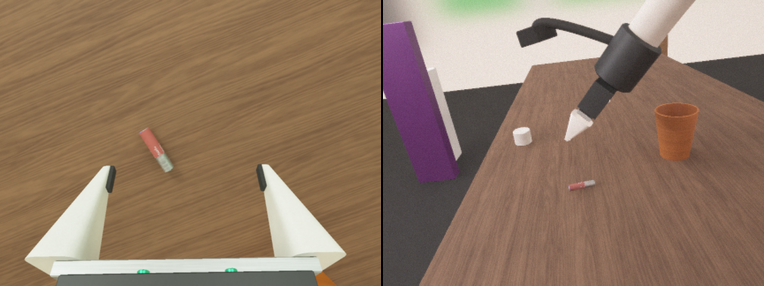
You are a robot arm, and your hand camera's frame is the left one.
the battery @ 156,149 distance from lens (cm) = 23
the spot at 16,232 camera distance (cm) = 26
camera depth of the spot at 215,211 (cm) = 25
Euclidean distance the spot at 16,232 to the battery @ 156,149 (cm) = 17
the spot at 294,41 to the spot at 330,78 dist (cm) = 5
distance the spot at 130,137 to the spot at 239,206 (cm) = 13
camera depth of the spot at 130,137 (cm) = 24
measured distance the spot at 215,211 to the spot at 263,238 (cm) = 6
